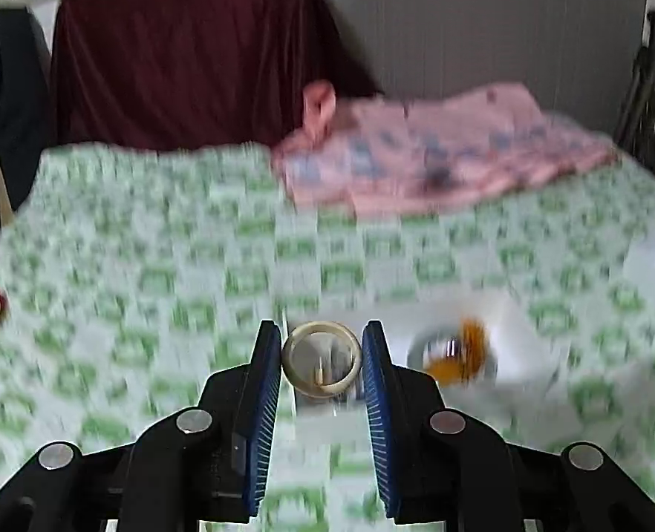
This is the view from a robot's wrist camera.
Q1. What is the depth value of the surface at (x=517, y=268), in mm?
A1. 443

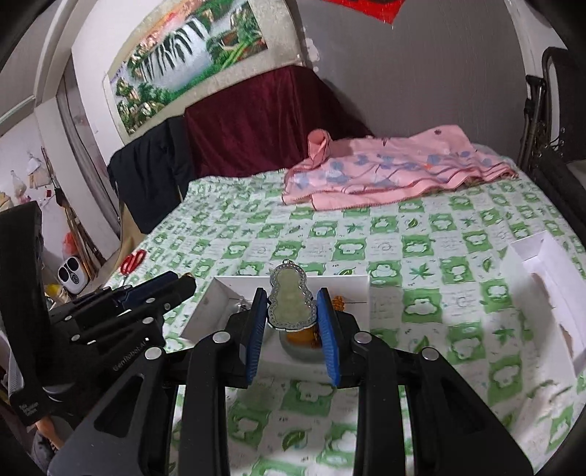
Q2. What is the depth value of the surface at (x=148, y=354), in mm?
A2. 59

